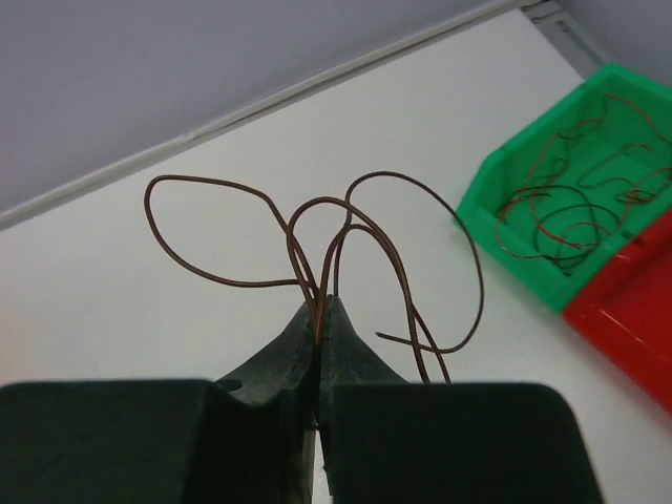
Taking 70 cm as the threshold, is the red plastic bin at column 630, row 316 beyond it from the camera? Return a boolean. false
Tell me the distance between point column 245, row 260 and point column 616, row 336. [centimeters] Roughly 34.8 cm.
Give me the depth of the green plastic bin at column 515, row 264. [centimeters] Close to 33.6 cm.
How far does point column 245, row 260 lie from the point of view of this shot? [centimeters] Close to 46.0 cm.
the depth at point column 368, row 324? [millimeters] About 384 mm.
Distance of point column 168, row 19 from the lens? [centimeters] Estimated at 47.8 cm.
